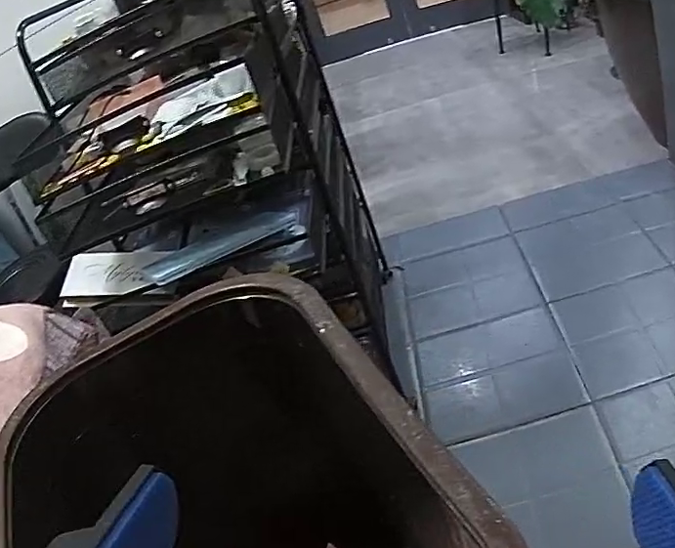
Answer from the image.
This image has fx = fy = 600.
Along the camera's viewing axis, the surface at x=489, y=15 is 397.6 cm out.
The distance between the lens and the surface at x=456, y=74 is 306.9 cm.
In this photo, of the surface at x=188, y=495 and the surface at x=19, y=9, the more distant one is the surface at x=19, y=9.
From the lens, the surface at x=624, y=536 is about 74.7 cm away.
The z-distance from the camera to the surface at x=482, y=359 is 117.4 cm.
